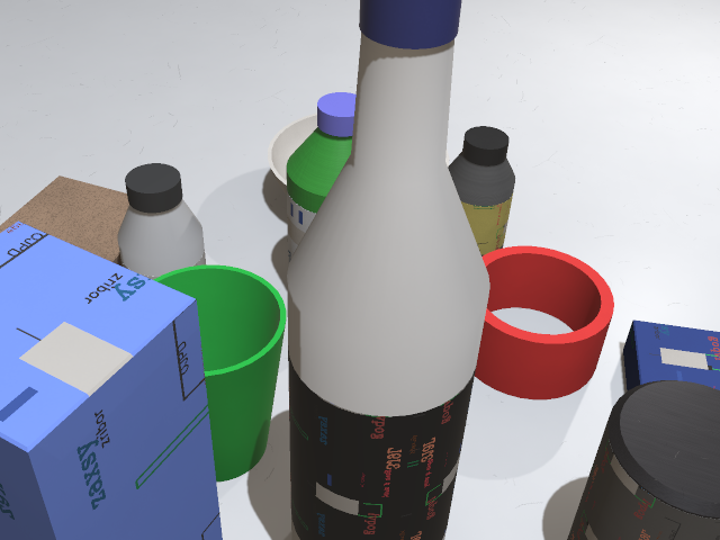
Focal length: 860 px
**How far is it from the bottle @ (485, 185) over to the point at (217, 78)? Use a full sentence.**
Between the bottle @ (485, 185) and the point at (217, 78), the distance is 36.1 centimeters.

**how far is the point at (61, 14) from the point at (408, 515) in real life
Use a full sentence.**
The distance of the point at (408, 515) from the point at (61, 14) is about 76.3 centimeters.

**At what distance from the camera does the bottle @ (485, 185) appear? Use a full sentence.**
From the lens, the bottle @ (485, 185) is about 57.5 centimeters away.

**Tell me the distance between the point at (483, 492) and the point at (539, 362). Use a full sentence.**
Measured point to point, the point at (483, 492) and the point at (539, 362) are 8.4 centimeters apart.

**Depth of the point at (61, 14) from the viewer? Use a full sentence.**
The range from the camera to the point at (61, 14) is 92.7 centimeters.

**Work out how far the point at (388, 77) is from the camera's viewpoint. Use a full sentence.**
The point at (388, 77) is at a depth of 25.6 centimeters.

